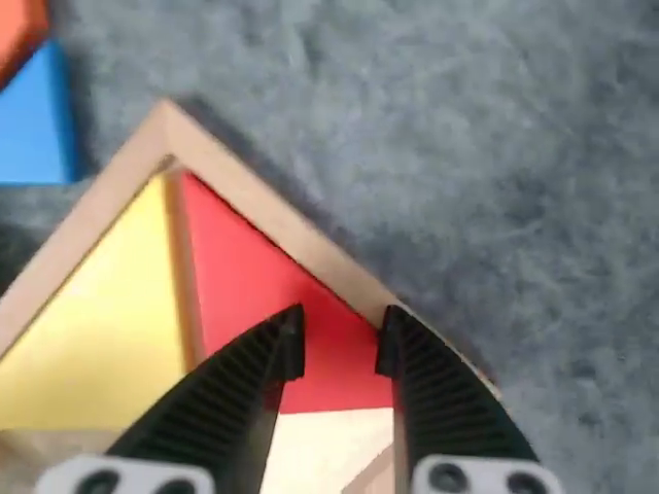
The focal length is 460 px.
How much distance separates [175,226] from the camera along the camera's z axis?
125 millimetres

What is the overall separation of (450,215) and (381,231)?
19 mm

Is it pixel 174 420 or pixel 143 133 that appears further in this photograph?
pixel 143 133

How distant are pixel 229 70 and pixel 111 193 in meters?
0.044

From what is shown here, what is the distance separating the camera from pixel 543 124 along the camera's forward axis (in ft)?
0.398

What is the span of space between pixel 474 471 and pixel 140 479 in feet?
0.169

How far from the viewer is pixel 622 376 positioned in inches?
5.41

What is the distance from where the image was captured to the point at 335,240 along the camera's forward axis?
0.422 feet

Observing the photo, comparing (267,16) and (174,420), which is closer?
(174,420)

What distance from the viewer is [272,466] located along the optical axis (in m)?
0.142

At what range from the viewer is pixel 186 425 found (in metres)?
0.085

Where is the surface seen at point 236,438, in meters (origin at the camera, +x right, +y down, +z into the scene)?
(-0.018, 0.034, 0.084)

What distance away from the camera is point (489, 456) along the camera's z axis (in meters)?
0.079

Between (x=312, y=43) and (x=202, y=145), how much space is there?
0.038 m

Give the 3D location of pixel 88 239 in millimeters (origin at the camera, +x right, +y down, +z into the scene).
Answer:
(-67, -2, 124)

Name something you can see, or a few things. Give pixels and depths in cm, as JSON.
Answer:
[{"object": "big red triangle", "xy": [247, 300], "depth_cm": 12.8}]

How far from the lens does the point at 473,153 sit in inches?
4.84

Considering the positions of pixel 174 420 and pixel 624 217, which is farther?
pixel 624 217
